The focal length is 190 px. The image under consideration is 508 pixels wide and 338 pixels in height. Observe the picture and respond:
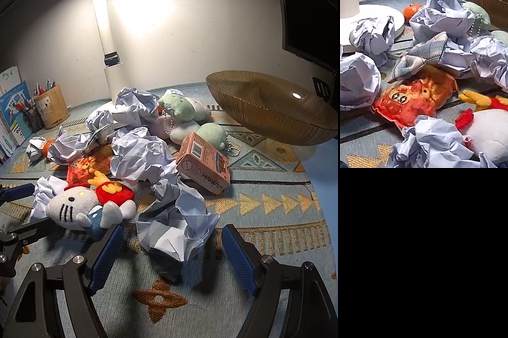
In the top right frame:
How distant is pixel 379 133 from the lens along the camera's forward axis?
154 mm

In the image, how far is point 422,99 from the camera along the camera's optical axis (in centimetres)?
15.9

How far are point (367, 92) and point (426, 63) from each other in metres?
0.057

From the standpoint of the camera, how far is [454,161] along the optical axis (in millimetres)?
94

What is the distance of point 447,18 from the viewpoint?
0.597 ft

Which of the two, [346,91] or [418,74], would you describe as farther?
[418,74]

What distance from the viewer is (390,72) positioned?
21.3cm

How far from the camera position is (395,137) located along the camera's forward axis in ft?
0.498

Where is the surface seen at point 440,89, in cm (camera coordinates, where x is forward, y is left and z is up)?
(17.4, -1.5, -0.5)

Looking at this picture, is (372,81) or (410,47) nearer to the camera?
(372,81)

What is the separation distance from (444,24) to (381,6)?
7.62 inches

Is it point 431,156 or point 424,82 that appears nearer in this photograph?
point 431,156

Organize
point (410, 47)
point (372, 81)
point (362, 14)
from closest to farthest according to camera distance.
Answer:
1. point (372, 81)
2. point (410, 47)
3. point (362, 14)

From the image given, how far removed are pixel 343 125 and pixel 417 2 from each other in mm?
331

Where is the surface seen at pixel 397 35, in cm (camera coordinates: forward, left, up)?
(26.5, 3.7, 6.9)

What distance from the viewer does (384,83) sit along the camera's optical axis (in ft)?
0.655

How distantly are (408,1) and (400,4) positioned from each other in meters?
0.022

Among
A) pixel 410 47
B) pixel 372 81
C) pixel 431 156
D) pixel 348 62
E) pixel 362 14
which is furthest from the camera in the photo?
pixel 362 14

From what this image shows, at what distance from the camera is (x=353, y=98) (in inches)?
5.64

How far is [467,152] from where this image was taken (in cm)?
10.3

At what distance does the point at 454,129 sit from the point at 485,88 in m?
0.109

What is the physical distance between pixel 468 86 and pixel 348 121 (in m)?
0.130

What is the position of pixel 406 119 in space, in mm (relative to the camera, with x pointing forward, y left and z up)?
(148, 14, -27)
